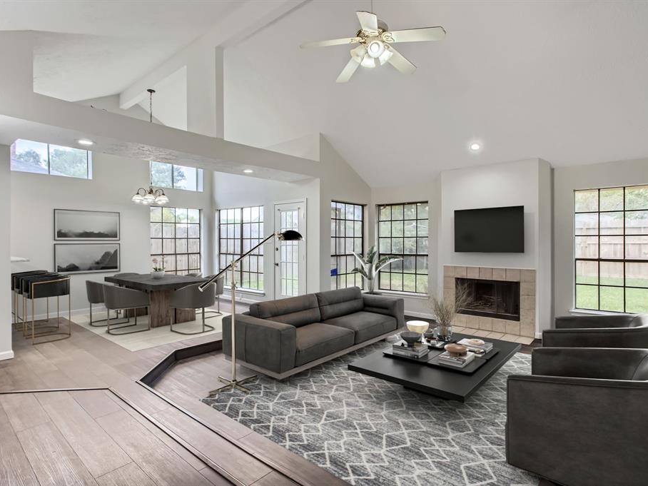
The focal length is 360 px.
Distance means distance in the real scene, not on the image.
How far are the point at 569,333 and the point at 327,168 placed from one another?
445cm

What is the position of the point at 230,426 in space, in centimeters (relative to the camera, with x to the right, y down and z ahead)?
(-70, 138, 277)

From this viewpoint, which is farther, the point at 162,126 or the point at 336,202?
the point at 336,202

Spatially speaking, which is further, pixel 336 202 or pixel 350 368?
pixel 336 202

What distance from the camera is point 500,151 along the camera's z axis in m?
5.36

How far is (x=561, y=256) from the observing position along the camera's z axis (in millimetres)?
5338

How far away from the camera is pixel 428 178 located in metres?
6.52

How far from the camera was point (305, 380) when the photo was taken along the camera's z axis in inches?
148

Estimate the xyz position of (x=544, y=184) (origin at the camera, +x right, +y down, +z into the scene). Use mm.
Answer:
(3263, -863, 5274)

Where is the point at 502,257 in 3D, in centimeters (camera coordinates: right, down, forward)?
(278, 23, 556)

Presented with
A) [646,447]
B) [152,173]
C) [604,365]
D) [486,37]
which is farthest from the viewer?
[152,173]

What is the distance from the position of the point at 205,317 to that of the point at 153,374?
2.61 m

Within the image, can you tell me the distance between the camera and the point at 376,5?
3994mm

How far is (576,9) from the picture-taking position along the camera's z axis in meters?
3.34

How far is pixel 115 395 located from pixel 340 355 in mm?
2256

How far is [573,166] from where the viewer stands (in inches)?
206

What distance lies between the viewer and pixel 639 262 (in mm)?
4817

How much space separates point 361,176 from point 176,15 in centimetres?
405

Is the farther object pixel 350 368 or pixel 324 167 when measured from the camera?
pixel 324 167

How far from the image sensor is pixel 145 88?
6.42 meters

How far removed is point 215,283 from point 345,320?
2412mm

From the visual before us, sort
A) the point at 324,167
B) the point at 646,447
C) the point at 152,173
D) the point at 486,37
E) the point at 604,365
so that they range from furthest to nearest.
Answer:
the point at 152,173 → the point at 324,167 → the point at 486,37 → the point at 604,365 → the point at 646,447

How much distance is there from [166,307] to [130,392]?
281cm
